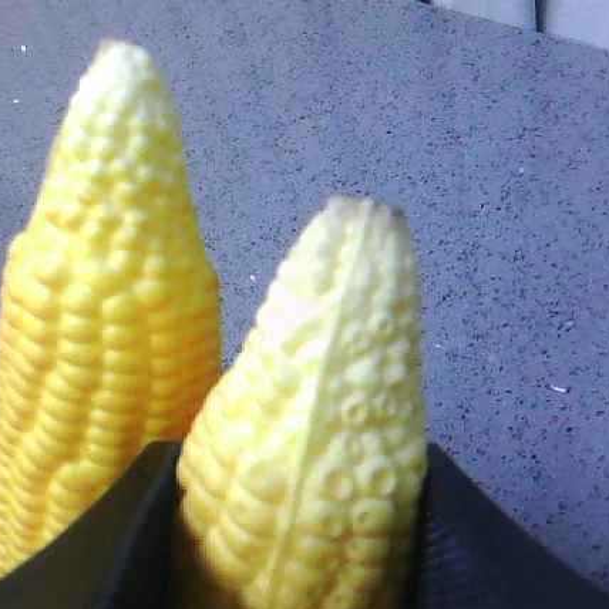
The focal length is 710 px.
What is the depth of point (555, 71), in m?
0.422
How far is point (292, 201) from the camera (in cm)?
41.4
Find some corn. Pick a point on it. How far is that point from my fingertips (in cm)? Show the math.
Where the fingertips would meet: pixel (296, 495), depth ~ 12.0 cm
Corn: pixel (107, 333), depth ~ 11.5 cm
Forward = object depth - fingertip depth = 11.5 - 12.0 = -0.5 cm
Right of the fingertips ~ -3.1 cm
Down from the fingertips ~ -2.8 cm
Distance = sqrt(forward**2 + right**2 + down**2) = sqrt((-0.5)**2 + (-3.1)**2 + (-2.8)**2) = 4.2 cm
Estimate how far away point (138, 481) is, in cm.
10.0
